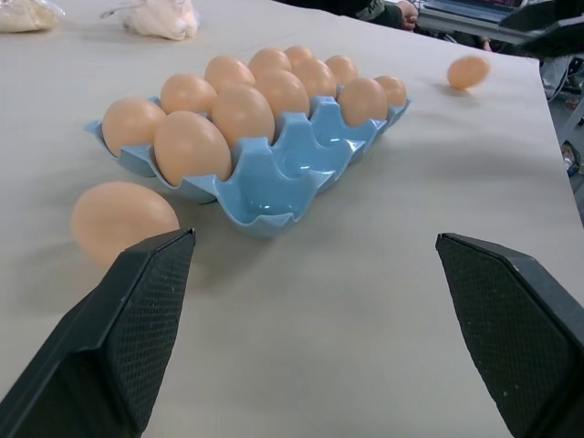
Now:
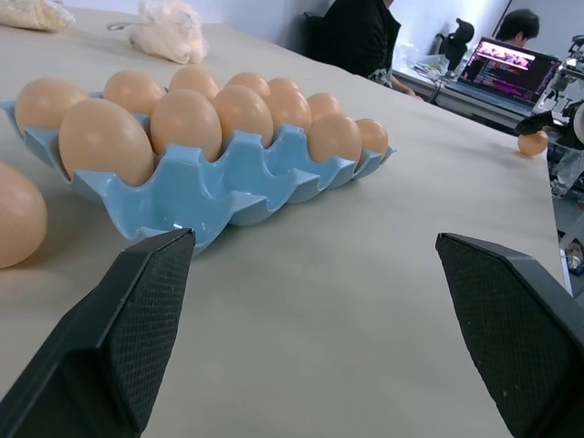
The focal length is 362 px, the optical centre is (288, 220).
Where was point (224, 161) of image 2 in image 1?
[283, 142]
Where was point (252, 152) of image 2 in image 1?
[304, 131]
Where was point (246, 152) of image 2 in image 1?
[299, 131]
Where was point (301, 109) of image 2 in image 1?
[326, 77]
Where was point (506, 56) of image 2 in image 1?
out of view
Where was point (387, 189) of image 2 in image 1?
[409, 136]
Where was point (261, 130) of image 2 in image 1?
[301, 106]
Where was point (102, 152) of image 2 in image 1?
[198, 158]
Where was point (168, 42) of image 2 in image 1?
[164, 21]
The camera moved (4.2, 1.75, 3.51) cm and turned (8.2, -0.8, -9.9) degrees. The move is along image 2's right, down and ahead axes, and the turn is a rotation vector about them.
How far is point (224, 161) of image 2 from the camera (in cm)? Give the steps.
Same point in image 1: (283, 142)
Lens distortion: small
With the camera's turn undone = (283, 142) rotated by (-8.2, 0.8, 9.9) degrees = (297, 195)
Parallax in x = 297 - 224 = 73 px
Pixels from centre = 297 - 288 = 9 px
Depth = (focal length * move right - pixels from centre * move ahead) / parallax = (362 * 4.2 - 9 * 3.51) / 73 = (1520.4 - 31.59) / 73 = 1488.81 / 73 = 20.4 cm
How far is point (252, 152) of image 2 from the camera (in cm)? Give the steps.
Same point in image 1: (304, 131)
Lens distortion: small
With the camera's turn undone = (304, 131) rotated by (-8.2, 0.8, 9.9) degrees = (319, 188)
Parallax in x = 319 - 252 = 67 px
Pixels from centre = 319 - 288 = 31 px
Depth = (focal length * move right - pixels from centre * move ahead) / parallax = (362 * 4.2 - 31 * 3.51) / 67 = (1520.4 - 108.81) / 67 = 1411.59 / 67 = 21.1 cm
